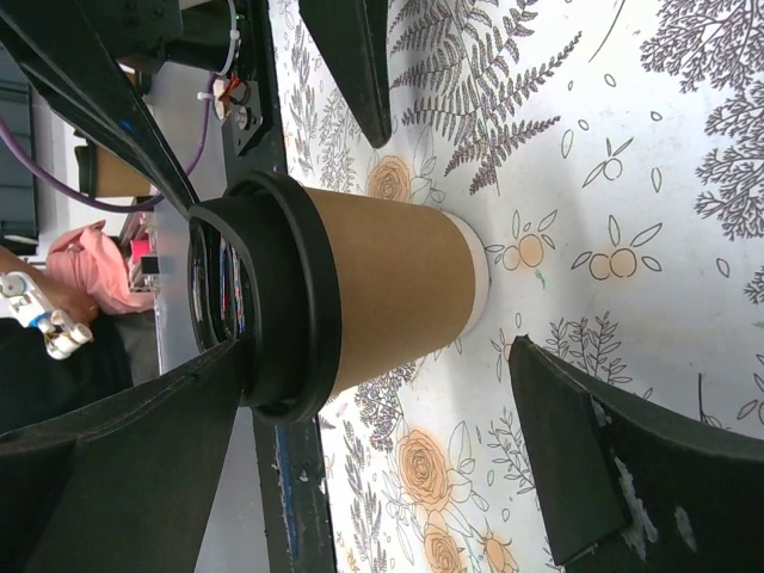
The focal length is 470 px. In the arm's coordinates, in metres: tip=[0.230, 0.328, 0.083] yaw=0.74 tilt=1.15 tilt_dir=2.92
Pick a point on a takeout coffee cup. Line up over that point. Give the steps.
Takeout coffee cup: pixel (359, 285)
Where the gripper would land: (378, 352)
Gap right in the image ≈ -0.001 m
Gap up in the image ≈ 0.021 m
Image right, in the arm's axes = (cos(yaw), sin(yaw)) = (cos(0.74), sin(0.74)) = (0.738, 0.674)
Image up, in the arm's axes = (-sin(yaw), cos(yaw)) = (-0.674, 0.738)
Move = gap right × image right + gap up × image up = -0.001 × (0.738, 0.674) + 0.021 × (-0.674, 0.738) = (-0.015, 0.015) m
Goal = tip + move = (0.230, 0.328) + (-0.015, 0.015) = (0.215, 0.343) m
Length of the move = √((-0.015)² + 0.015²) = 0.021 m
Lined up already (within 0.02 m)? 0.021 ≥ 0.02, so no
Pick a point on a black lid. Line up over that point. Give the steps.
Black lid: pixel (266, 215)
Where the gripper would land: (378, 352)
Gap right in the image ≈ -0.015 m
Gap up in the image ≈ 0.042 m
Image right, in the arm's axes = (cos(yaw), sin(yaw)) = (cos(0.74), sin(0.74)) = (0.738, 0.674)
Image up, in the arm's axes = (-sin(yaw), cos(yaw)) = (-0.674, 0.738)
Move = gap right × image right + gap up × image up = -0.015 × (0.738, 0.674) + 0.042 × (-0.674, 0.738) = (-0.039, 0.021) m
Goal = tip + move = (0.230, 0.328) + (-0.039, 0.021) = (0.191, 0.349) m
Length of the move = √((-0.039)² + 0.021²) = 0.044 m
Lined up already (within 0.02 m)? 0.044 ≥ 0.02, so no
